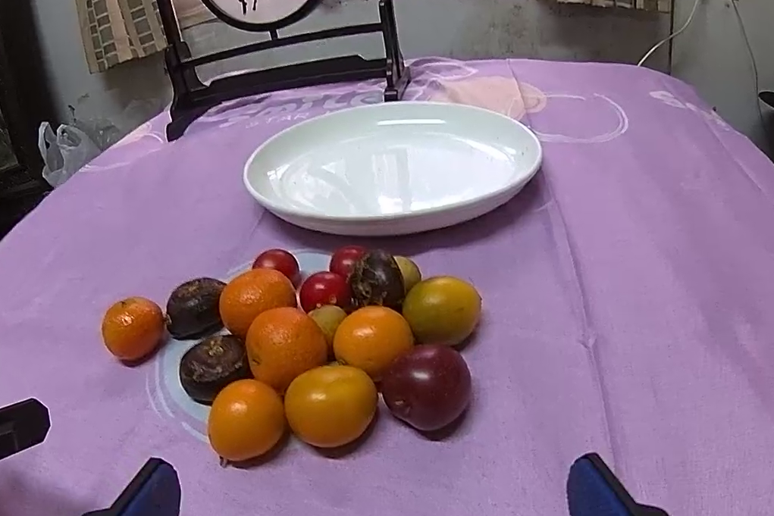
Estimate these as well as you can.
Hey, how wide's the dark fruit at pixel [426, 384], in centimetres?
3.9 cm
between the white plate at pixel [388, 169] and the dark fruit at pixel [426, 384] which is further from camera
the white plate
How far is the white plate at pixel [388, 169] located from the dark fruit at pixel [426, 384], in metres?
0.267 m
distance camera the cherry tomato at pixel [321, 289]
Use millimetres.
263 mm
